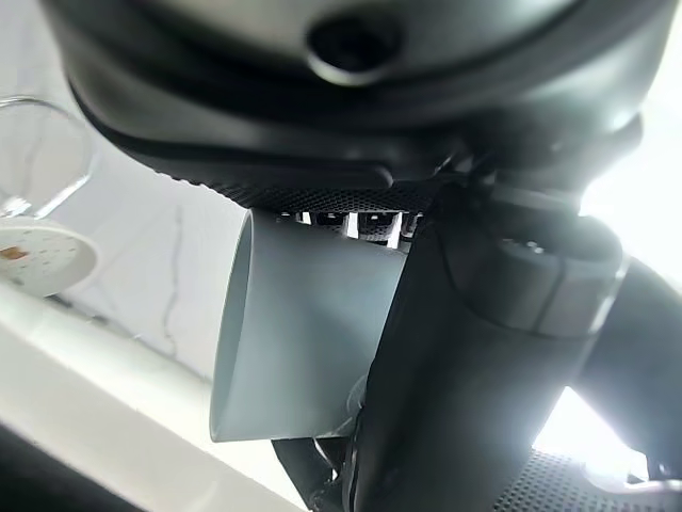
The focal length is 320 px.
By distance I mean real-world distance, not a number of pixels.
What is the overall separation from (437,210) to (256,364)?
0.064 meters

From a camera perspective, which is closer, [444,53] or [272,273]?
[444,53]

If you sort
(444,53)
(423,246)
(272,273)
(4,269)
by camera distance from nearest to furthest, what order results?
1. (444,53)
2. (423,246)
3. (272,273)
4. (4,269)

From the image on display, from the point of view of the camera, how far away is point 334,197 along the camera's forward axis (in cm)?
8.2

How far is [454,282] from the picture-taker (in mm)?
62

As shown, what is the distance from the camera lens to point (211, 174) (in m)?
0.066

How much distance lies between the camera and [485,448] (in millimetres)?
70

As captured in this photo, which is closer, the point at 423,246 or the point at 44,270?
the point at 423,246

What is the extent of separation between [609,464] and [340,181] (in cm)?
9.1

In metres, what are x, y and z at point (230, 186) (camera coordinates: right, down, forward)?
(-0.030, -0.020, 0.077)

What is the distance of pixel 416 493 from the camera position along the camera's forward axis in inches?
3.06

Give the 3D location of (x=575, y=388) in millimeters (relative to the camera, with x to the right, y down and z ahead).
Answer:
(46, 25, 68)

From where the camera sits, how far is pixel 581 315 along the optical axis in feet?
0.188

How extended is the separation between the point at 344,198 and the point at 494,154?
1.47 inches

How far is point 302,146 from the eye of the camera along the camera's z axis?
0.056m

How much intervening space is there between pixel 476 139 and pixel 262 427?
3.67 inches

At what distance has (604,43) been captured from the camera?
0.142 feet

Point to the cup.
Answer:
(304, 342)
